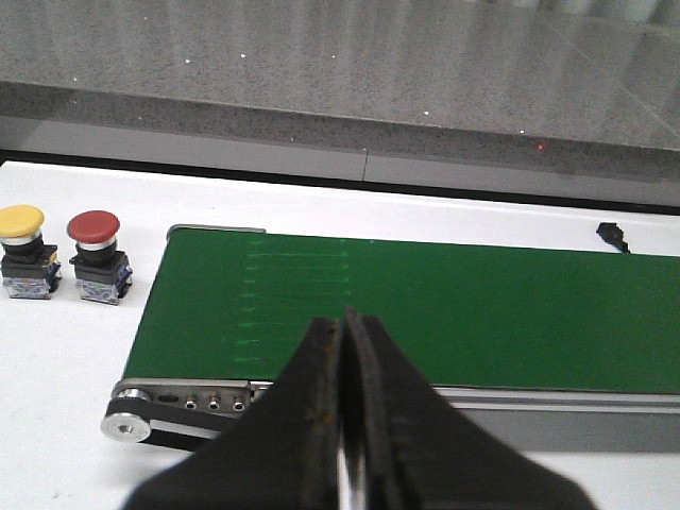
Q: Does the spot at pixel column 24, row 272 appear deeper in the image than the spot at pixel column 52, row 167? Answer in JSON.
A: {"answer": false}
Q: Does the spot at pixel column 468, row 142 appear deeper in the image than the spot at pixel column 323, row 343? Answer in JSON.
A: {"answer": true}
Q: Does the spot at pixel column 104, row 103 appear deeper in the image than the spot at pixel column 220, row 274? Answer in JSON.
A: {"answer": true}
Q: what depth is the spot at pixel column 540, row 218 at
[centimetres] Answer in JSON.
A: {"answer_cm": 63.4}
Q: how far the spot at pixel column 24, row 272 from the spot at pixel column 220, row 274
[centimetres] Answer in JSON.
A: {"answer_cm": 16.7}
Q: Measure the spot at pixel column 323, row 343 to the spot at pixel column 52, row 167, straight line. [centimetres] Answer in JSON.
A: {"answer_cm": 60.7}
